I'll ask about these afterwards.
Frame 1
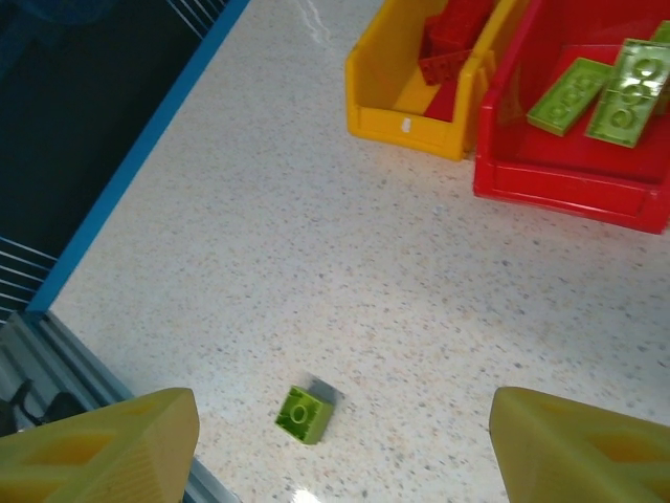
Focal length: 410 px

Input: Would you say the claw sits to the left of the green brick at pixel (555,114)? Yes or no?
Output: yes
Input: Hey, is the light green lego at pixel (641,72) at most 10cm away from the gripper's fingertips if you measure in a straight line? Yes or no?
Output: no
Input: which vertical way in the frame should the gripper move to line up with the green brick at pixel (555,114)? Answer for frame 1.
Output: up
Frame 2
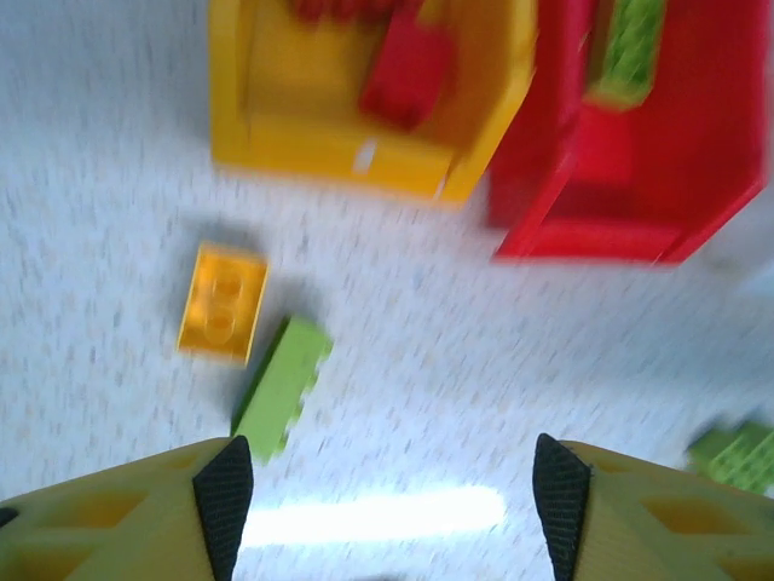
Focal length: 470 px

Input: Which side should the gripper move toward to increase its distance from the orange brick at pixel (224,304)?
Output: right
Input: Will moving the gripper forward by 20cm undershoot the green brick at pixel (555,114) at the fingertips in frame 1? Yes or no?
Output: yes
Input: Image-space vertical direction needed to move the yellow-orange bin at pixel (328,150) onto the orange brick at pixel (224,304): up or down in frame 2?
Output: down
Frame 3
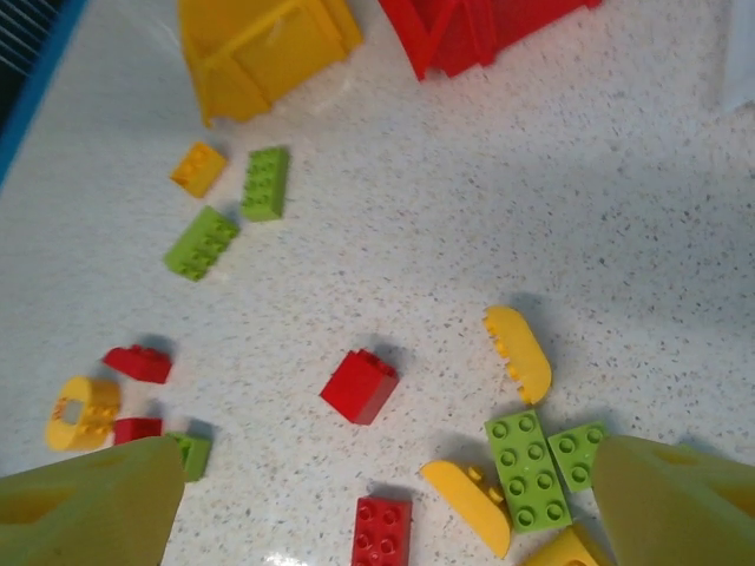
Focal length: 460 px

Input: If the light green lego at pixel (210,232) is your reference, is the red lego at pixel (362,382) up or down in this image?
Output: down
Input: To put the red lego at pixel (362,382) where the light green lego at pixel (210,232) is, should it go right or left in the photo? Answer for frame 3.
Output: left
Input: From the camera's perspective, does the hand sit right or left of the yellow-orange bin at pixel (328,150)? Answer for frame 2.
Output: right
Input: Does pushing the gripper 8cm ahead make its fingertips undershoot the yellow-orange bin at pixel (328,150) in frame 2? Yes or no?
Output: yes
